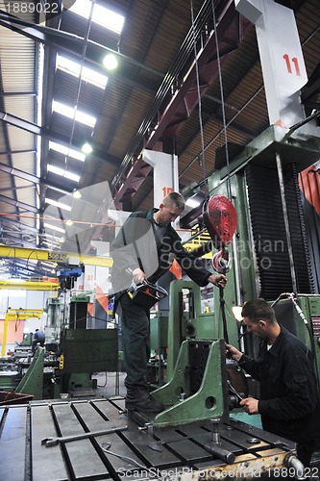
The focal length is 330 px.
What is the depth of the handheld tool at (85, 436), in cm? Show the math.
Edge pixels: (41, 443), (126, 430)
True span parallel to the image plane ≈ 31.7 cm
Span in the image = √((126 - 41)² + (443 - 430)²) = 86 px
Depth = focal length × true span / span in the image = 330 × 31.7 / 86 = 121.6 cm
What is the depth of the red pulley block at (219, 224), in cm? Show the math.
Edge pixels: (216, 194), (226, 247)
True span parallel to the image plane ≈ 28.4 cm
Span in the image = √((226 - 216)² + (247 - 194)²) = 54 px
Depth = focal length × true span / span in the image = 330 × 28.4 / 54 = 173.6 cm
